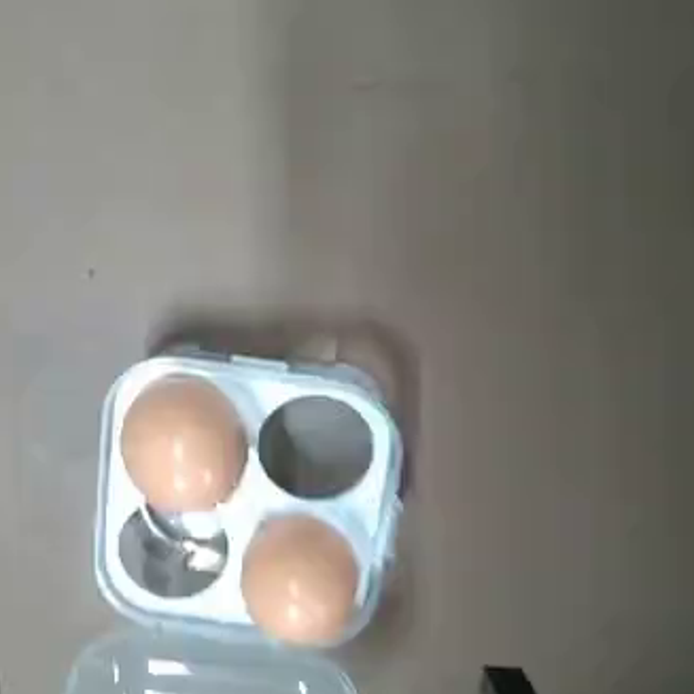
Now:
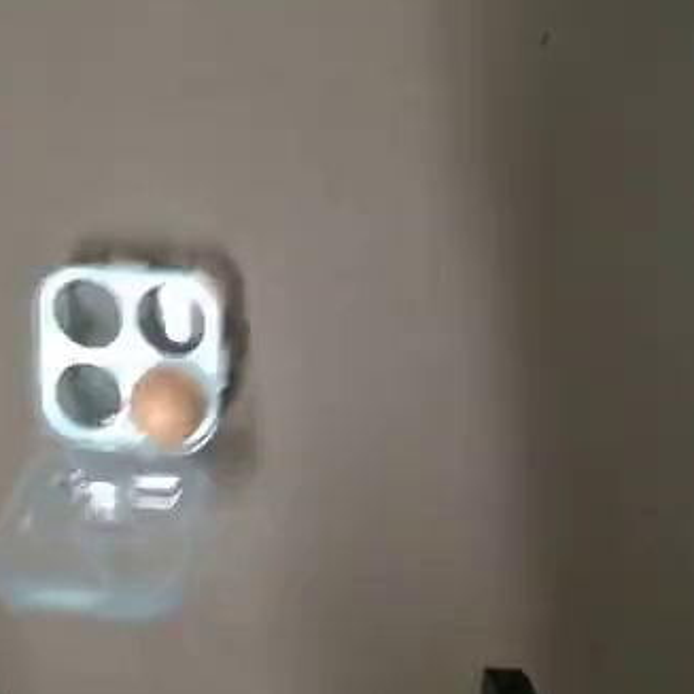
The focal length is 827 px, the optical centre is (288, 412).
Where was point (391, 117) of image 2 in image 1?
[685, 170]
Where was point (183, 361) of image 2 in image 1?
[328, 512]
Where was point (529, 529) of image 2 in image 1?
out of view
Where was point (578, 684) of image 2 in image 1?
out of view
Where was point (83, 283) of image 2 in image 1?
[181, 379]
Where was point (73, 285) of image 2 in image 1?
[164, 380]
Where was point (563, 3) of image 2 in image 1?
out of view
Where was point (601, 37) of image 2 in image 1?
out of view
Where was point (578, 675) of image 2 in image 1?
out of view
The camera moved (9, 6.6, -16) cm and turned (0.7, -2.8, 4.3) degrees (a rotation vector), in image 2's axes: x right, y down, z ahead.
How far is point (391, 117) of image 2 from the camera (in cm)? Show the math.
Same point in image 1: (685, 170)
Lens distortion: small
Without the rotation = (685, 170) rotated by (-0.7, 2.8, -4.3) degrees = (715, 144)
Shift in x = 715 − 391 = 324 px
Pixels from centre = 715 − 288 = 427 px
Depth = (focal length × move right − pixels from centre × move ahead) / shift = (827 × 9 − 427 × (-16)) / 324 = (7443 − (-6832)) / 324 = 14275 / 324 = 44.1 cm
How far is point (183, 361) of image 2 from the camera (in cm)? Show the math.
Same point in image 1: (328, 512)
Lens distortion: small
Without the rotation = (328, 512) rotated by (-0.7, 2.8, -4.3) degrees = (377, 518)
Shift in x = 377 − 183 = 194 px
Pixels from centre = 377 − 288 = 89 px
Depth = (focal length × move right − pixels from centre × move ahead) / shift = (827 × 9 − 89 × (-16)) / 194 = (7443 − (-1424)) / 194 = 8867 / 194 = 45.7 cm
